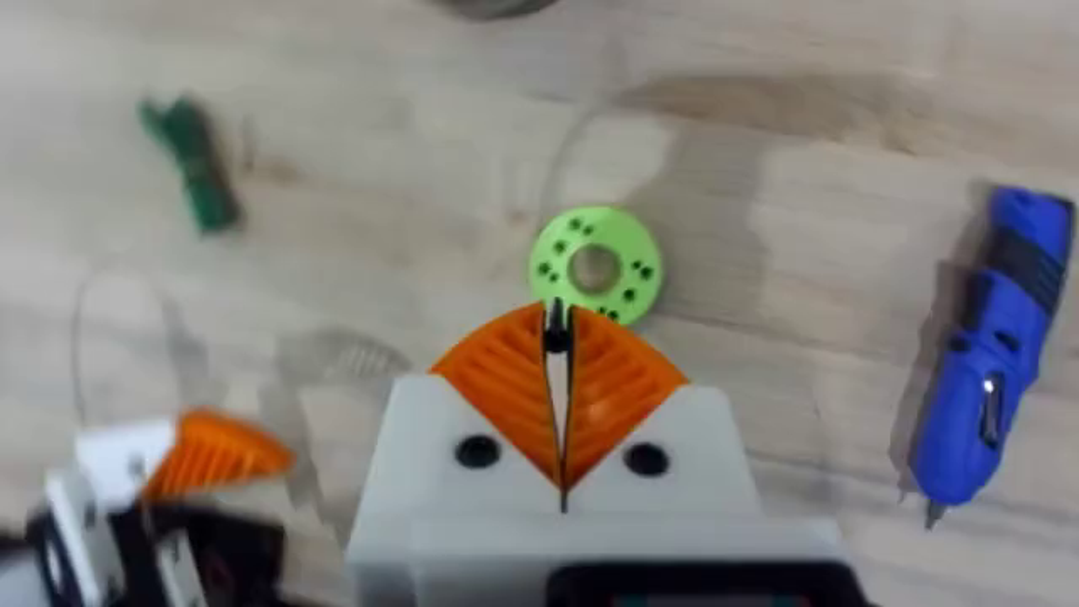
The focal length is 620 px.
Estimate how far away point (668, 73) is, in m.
0.408
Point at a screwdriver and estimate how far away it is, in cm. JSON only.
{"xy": [987, 370], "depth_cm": 38.7}
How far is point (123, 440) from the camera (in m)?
0.303
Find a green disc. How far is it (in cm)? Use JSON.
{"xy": [594, 260], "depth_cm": 43.5}
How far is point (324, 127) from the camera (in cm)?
43.8
